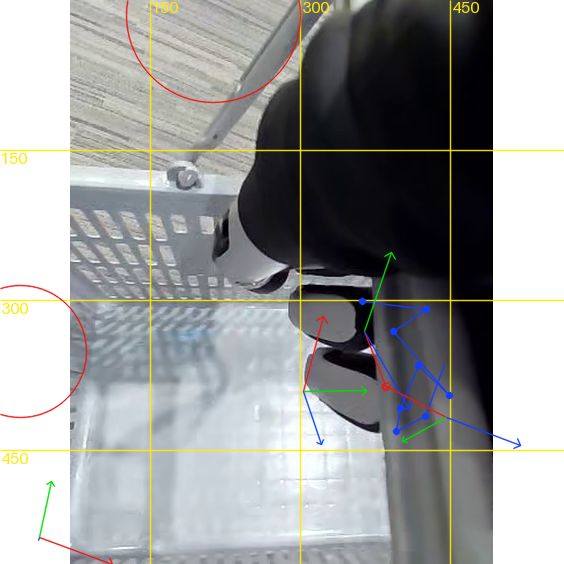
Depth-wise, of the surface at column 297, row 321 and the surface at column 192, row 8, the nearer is the surface at column 297, row 321.
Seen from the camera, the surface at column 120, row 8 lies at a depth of 68.7 centimetres.
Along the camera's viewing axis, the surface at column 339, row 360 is 9.8 centimetres out.
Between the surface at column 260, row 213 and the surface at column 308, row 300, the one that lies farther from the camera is the surface at column 308, row 300.
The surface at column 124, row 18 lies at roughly 68.2 centimetres from the camera.
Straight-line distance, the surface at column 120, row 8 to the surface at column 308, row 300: 90.8 centimetres.
